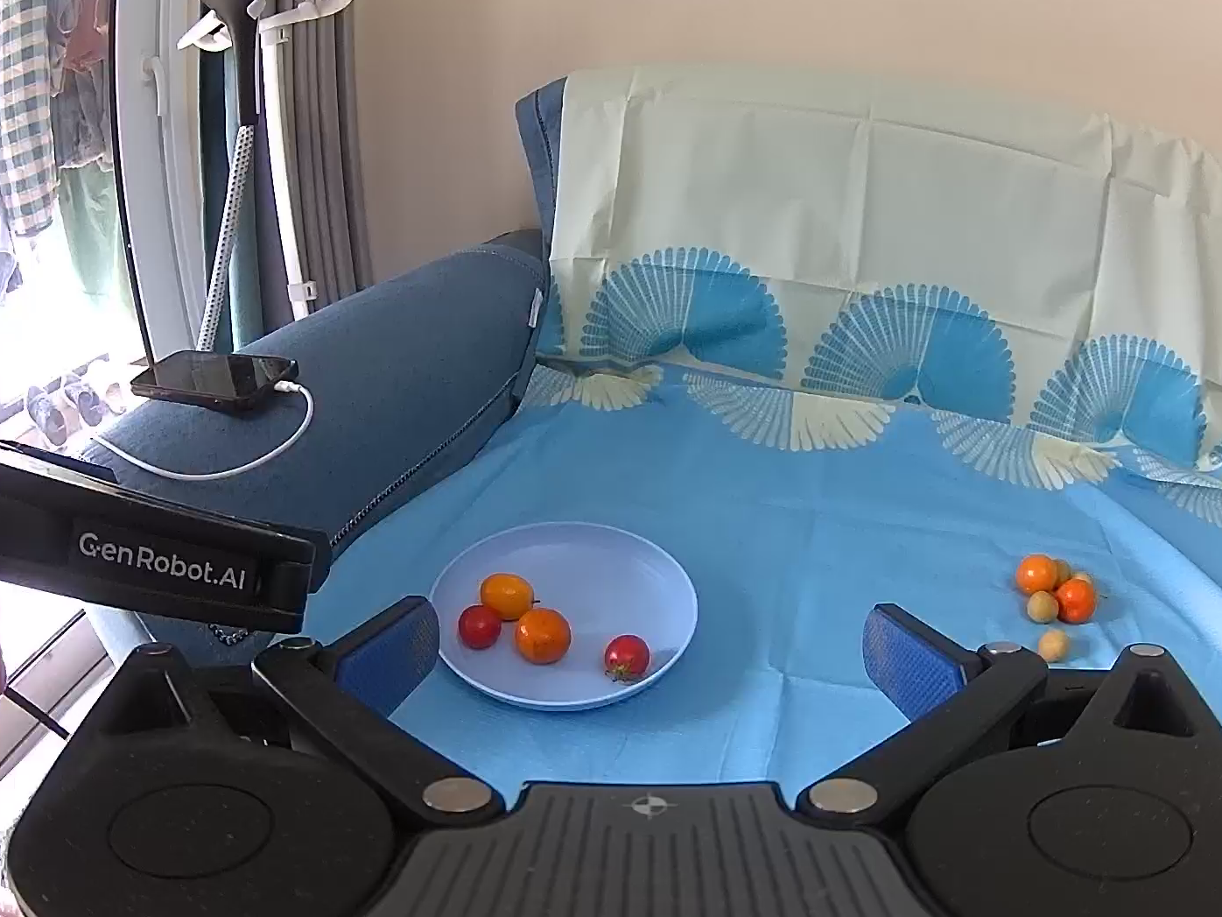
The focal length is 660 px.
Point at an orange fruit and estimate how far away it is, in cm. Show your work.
Pixel: (544, 632)
Endpoints: (514, 635), (570, 635)
Apparent span = 570 − 514 = 56 px
Physical span ≈ 3.8 cm
Distance from the camera = focal length × physical span ÷ apparent span = 660 × 3.8 ÷ 56 = 44.8 cm
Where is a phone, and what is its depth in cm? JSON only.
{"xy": [228, 384], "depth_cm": 43.4}
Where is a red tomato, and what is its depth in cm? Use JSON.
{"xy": [627, 652], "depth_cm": 42.2}
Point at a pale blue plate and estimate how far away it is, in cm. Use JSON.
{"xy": [613, 581], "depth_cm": 51.1}
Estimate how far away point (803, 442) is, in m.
0.717
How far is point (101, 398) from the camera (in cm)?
176.3
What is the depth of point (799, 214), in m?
0.737
